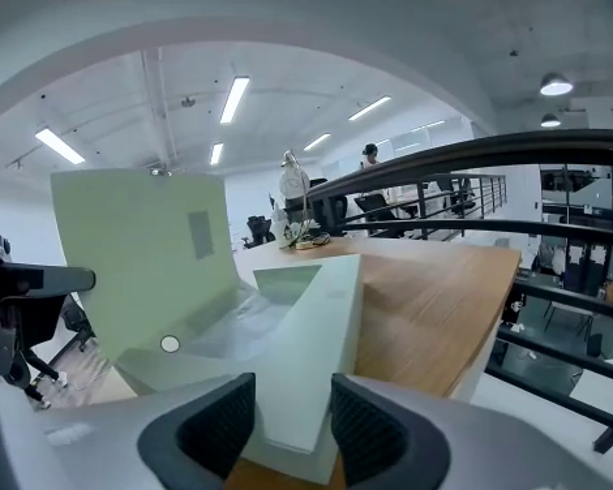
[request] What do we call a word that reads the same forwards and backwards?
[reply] A word like that is called a palindrome.
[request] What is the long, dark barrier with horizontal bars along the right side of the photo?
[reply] It is a metal railing.
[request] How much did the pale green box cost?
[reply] The photo can't tell us what the box cost.
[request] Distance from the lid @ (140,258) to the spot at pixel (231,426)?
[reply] 250mm
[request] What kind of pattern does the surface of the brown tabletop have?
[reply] Wood grain
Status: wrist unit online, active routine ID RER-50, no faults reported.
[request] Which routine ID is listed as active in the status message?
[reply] The active routine ID is RER-50.
